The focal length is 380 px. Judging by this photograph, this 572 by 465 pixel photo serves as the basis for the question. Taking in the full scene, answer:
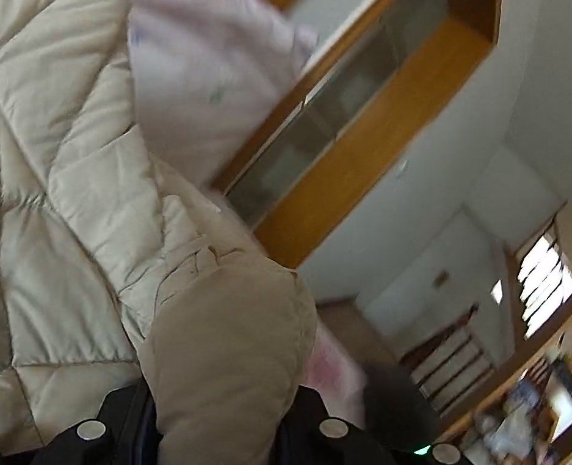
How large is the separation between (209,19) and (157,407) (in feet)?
1.22

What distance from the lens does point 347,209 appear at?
1706mm

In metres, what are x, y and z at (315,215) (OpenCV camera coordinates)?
(0.140, -0.080, 1.751)

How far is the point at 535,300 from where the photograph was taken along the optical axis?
3599mm

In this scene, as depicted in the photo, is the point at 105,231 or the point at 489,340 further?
the point at 489,340

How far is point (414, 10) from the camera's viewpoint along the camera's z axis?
1418 millimetres

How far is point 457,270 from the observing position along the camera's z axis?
402.8 centimetres

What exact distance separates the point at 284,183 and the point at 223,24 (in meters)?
1.41

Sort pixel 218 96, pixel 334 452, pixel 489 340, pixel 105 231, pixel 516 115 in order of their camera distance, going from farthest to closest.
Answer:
pixel 489 340
pixel 516 115
pixel 218 96
pixel 105 231
pixel 334 452

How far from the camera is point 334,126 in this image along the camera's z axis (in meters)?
1.69

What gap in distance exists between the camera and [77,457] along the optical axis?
0.180ft

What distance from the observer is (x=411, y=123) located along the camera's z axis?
1.61m

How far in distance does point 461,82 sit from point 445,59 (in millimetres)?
137

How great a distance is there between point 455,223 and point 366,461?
447.7 centimetres

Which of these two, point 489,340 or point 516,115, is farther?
point 489,340

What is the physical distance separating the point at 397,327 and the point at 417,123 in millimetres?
3079

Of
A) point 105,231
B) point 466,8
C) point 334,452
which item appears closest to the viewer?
point 334,452

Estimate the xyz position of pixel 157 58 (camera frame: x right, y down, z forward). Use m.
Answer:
(-0.121, -0.179, 0.336)

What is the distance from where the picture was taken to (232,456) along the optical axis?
2.72 inches

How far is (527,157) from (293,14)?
13.301 feet

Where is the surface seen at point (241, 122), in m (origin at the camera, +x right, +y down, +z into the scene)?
(-0.058, -0.153, 0.505)

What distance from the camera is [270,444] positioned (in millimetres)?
76

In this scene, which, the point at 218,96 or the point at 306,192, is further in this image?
the point at 306,192
